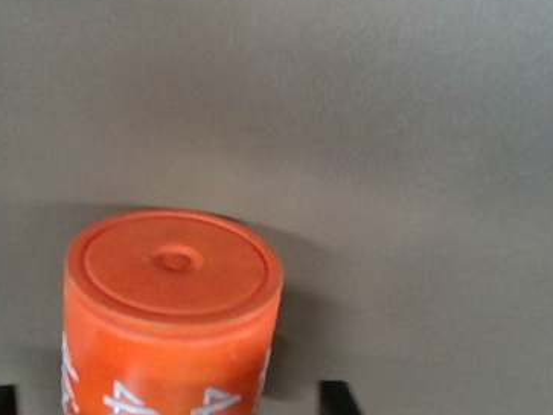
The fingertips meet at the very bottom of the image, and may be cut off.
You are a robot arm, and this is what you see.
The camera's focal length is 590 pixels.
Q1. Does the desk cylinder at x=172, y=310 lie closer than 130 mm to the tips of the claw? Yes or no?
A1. Yes.

